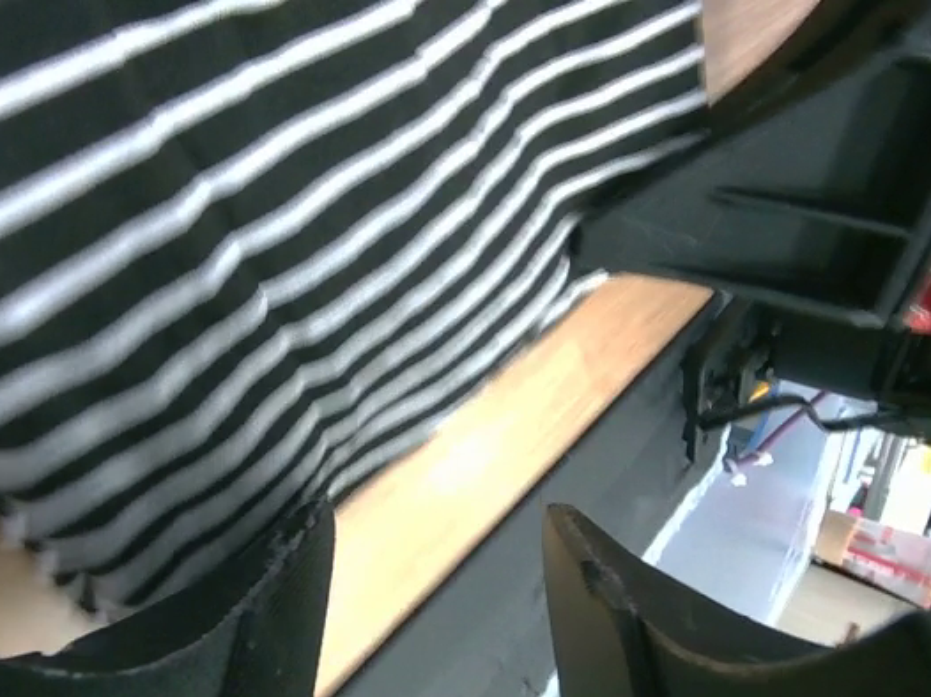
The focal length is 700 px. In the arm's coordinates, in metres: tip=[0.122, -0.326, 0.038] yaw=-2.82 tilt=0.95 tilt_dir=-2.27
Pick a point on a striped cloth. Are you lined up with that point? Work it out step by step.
Striped cloth: pixel (215, 243)
Going straight down, the gripper lands at: (353, 473)
Gap right in the picture ≈ -0.032 m
Gap up in the picture ≈ 0.058 m
Picture right, in the arm's axes = (cos(yaw), sin(yaw)) = (cos(-2.82), sin(-2.82)) = (-0.949, -0.316)
Picture up, in the arm's axes = (-sin(yaw), cos(yaw)) = (0.316, -0.949)
Move = gap right * picture right + gap up * picture up = -0.032 * (-0.949, -0.316) + 0.058 * (0.316, -0.949) = (0.049, -0.045) m
Goal = tip + move = (0.122, -0.326) + (0.049, -0.045) = (0.171, -0.371) m
Distance to move = sqrt(0.049^2 + (-0.045)^2) = 0.067 m
Lined up (within 0.02 m)? 0.067 >= 0.02, so no
